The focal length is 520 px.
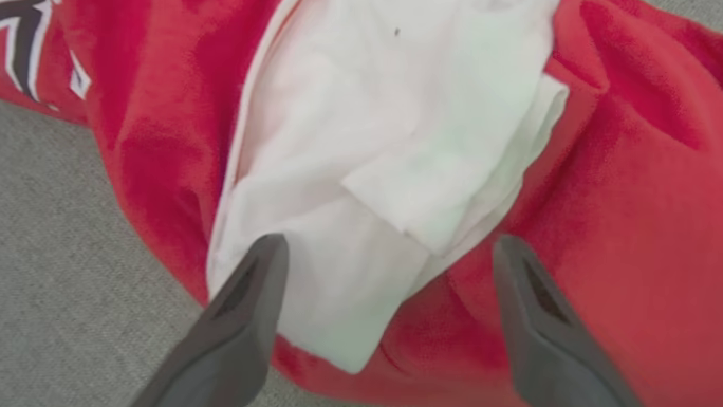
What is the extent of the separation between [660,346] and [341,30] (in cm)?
9.7

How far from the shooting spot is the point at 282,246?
103mm

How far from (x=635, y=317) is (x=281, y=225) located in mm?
77

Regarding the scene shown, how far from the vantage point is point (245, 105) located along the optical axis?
11.7 centimetres

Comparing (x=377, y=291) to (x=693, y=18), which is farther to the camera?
(x=693, y=18)

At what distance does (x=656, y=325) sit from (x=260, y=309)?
0.080 m

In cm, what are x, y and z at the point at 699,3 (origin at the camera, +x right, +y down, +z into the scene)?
(11.8, -7.0, 17.4)

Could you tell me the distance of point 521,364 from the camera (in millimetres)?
87

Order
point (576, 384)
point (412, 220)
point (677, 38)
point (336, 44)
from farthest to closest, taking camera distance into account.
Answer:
point (677, 38)
point (336, 44)
point (412, 220)
point (576, 384)

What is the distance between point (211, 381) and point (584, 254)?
78mm

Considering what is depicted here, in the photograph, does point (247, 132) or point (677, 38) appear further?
point (677, 38)

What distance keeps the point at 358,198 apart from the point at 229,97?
0.148 feet

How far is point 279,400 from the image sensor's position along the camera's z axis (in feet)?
0.505

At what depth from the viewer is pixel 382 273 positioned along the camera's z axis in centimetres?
10.7

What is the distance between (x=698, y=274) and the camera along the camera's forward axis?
10.1 centimetres

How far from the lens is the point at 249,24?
0.127 metres

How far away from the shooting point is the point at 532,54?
10.4cm

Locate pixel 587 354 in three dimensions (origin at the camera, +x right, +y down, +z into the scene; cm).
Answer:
(3.4, 2.3, 7.7)

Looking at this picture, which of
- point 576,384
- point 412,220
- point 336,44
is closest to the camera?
point 576,384

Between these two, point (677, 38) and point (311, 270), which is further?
point (677, 38)

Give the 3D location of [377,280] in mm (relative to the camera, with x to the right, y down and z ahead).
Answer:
(3, 16, 107)

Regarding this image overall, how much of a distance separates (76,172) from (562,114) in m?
0.155

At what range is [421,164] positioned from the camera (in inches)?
3.95
